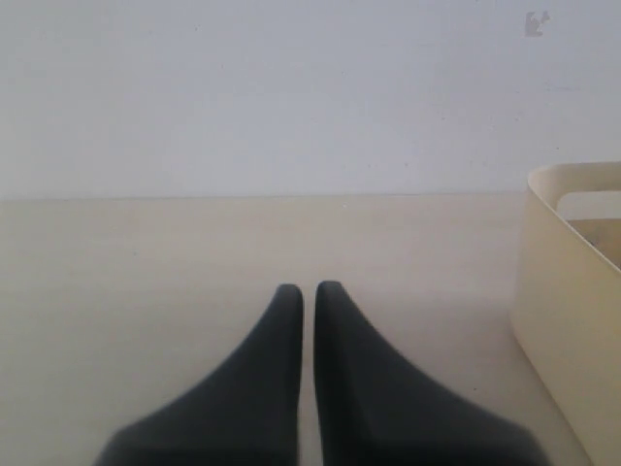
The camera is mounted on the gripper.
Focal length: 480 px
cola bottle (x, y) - Not in this picture.
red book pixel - Not in frame.
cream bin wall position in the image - <572, 282>
